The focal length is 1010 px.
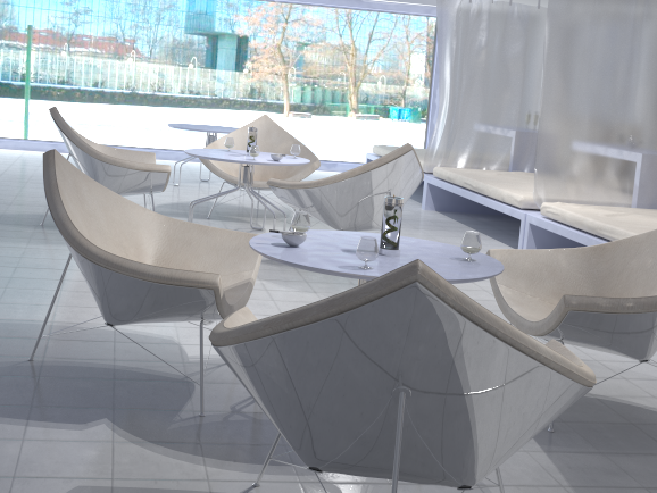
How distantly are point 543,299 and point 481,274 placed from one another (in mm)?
886

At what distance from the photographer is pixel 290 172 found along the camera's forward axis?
7595 mm

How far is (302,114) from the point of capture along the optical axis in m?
13.2

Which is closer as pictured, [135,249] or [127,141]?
[135,249]

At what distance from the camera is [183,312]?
3176 millimetres

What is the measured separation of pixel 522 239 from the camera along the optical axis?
679 cm

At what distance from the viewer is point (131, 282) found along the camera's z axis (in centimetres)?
305

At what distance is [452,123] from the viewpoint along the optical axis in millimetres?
8845

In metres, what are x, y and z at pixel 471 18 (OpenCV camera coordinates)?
(1.24, -1.98, 8.72)

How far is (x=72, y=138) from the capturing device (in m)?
6.06

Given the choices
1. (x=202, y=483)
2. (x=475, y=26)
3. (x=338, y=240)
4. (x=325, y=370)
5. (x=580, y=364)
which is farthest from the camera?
(x=475, y=26)

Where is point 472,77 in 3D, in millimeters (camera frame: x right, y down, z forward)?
(1257, -1478, 8812)

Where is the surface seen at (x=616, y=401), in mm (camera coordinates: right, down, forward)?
(1047, 561, 3783)

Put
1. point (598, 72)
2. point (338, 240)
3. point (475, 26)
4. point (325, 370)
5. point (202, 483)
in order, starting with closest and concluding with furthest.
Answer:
1. point (325, 370)
2. point (202, 483)
3. point (338, 240)
4. point (598, 72)
5. point (475, 26)

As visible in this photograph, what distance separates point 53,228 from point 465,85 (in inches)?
161

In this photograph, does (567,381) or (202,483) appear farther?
(202,483)

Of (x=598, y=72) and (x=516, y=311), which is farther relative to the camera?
(x=598, y=72)

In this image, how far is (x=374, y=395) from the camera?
2.09m

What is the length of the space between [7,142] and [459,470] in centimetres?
962

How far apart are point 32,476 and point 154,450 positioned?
37cm

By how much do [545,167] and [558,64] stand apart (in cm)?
68

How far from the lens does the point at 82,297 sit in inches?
180

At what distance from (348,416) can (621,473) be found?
1271mm
